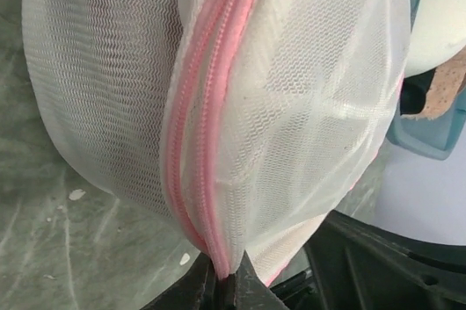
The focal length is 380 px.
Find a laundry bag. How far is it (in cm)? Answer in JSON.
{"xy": [217, 95], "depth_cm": 10.2}
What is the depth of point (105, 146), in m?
0.142
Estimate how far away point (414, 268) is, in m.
0.200
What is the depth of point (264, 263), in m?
0.159
